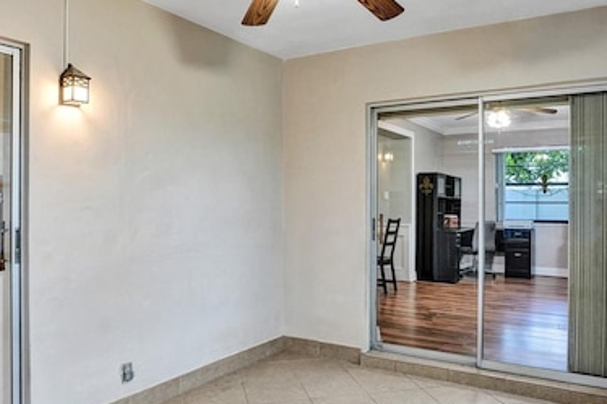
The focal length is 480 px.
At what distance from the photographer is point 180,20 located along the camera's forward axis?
11.6 feet

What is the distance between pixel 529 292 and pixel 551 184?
1.32m

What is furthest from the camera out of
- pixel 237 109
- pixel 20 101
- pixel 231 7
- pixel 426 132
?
pixel 426 132

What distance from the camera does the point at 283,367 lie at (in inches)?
161

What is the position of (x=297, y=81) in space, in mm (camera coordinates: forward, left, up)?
(4505, 47, 1121)

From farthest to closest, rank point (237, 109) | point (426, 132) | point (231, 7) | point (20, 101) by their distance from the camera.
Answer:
1. point (426, 132)
2. point (237, 109)
3. point (231, 7)
4. point (20, 101)

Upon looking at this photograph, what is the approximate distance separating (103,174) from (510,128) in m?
2.96

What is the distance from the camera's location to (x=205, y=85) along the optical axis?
3.77 meters

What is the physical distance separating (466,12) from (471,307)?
10.4 ft

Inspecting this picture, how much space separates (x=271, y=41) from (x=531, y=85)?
2.07 m

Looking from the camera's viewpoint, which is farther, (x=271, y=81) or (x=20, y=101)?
(x=271, y=81)

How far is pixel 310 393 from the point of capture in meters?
3.53

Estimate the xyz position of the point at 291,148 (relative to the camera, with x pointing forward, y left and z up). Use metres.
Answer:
(4.54, 0.11, 0.50)

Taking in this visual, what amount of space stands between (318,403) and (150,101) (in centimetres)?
238

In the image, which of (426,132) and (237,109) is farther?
(426,132)

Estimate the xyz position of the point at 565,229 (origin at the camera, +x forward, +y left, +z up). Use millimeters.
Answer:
(3704, -2039, -213)

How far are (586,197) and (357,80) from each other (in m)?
2.01

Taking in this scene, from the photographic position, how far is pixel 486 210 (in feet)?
13.5

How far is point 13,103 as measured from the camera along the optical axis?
8.69ft

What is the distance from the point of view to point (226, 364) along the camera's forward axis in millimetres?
3908

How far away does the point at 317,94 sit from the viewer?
14.4 feet

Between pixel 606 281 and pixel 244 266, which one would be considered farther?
pixel 244 266

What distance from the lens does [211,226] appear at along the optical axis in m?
3.82
